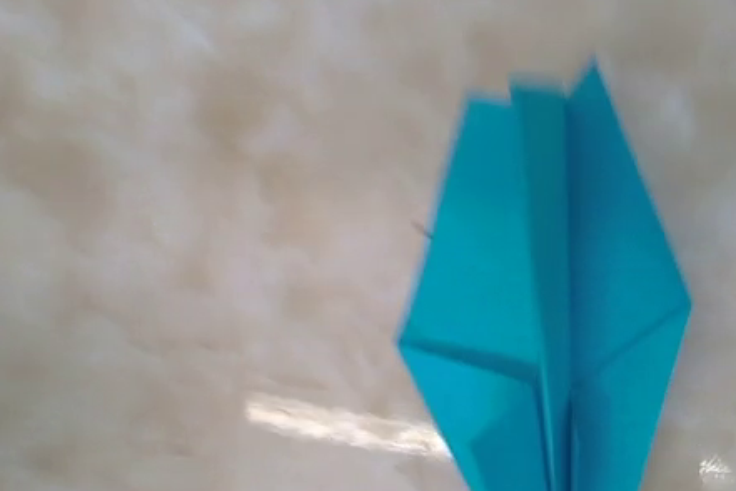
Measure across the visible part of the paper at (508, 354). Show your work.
True size: about 9.3 cm
Edge pixels: (405, 326), (664, 398)
Size in pixels = sqrt((664 - 405)^2 + (398 - 326)^2) = 269 px
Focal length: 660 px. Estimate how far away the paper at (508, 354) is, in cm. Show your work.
Depth = focal length * true size / size in pixels = 660 * 9.3 / 269 = 22.8 cm
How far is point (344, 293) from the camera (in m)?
0.25
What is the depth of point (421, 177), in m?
0.25
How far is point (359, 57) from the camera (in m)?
0.26
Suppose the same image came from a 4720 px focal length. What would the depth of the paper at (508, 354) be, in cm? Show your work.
Depth = focal length * true size / size in pixels = 4720 * 9.3 / 269 = 163.2 cm
